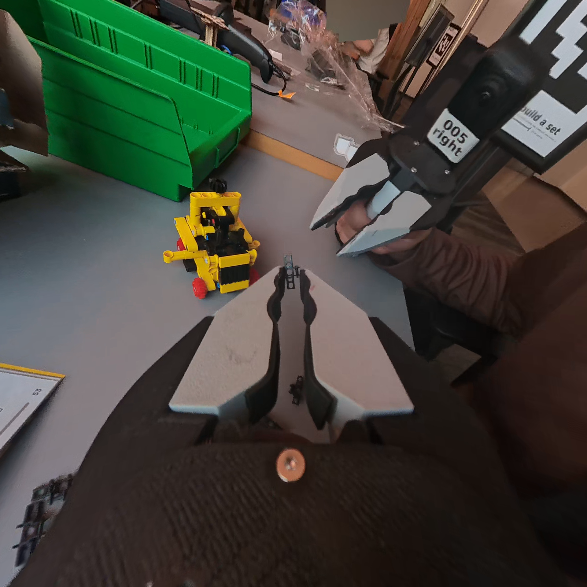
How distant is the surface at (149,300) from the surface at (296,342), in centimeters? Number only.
12.4
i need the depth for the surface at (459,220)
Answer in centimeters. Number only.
256.8
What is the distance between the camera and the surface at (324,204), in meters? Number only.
0.187
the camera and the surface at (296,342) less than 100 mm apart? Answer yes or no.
no
